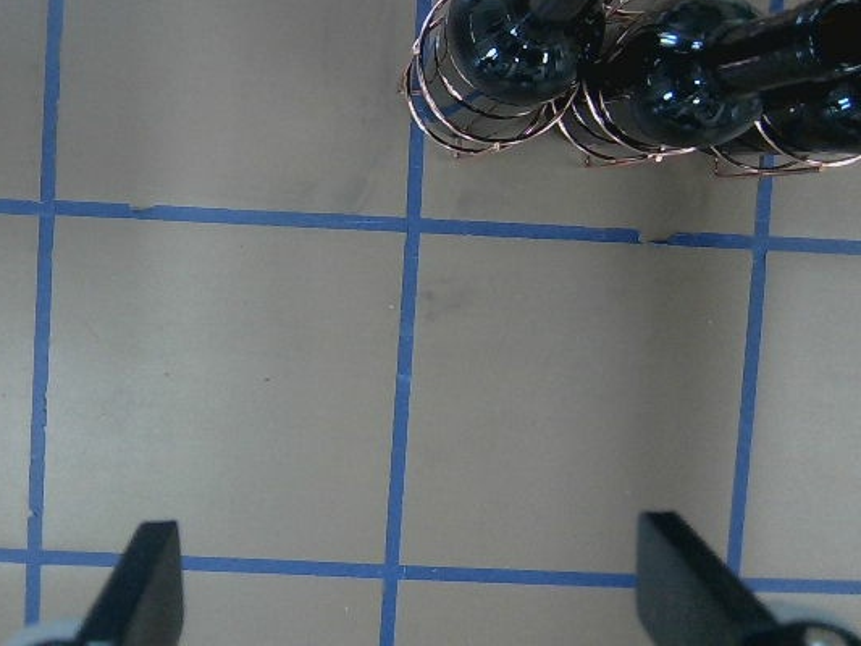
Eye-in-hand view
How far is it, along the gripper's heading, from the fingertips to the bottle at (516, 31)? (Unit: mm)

170 mm.

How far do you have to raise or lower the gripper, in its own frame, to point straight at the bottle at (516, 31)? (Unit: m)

0.140 m up.

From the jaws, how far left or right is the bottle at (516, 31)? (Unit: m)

0.059 m to the right.

